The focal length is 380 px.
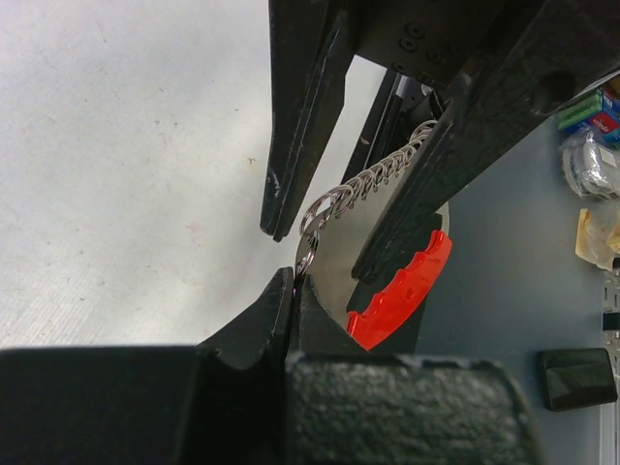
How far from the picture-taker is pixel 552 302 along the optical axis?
0.597 meters

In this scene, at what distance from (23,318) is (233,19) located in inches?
15.19

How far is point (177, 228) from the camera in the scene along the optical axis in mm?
364

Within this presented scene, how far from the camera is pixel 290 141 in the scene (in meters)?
0.116

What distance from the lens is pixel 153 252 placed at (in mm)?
349

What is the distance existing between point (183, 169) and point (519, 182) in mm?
546

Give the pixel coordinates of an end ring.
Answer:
[309,257]

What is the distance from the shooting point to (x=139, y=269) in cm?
34.0

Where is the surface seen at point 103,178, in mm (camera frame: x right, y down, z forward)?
(-187, -53, 345)

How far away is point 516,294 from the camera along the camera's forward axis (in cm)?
56.3

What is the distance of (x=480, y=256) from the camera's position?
21.58 inches

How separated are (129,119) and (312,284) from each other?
1.069 ft

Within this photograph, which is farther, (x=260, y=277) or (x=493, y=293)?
(x=493, y=293)

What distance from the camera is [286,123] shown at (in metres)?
0.113

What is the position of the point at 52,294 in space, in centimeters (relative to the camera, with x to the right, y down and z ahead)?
(-20.7, 4.6, 30.6)

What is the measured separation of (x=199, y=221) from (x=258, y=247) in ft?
0.213

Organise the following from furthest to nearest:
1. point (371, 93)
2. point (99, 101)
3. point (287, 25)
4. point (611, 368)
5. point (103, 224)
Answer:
point (611, 368), point (371, 93), point (99, 101), point (103, 224), point (287, 25)

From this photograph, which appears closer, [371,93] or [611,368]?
[371,93]
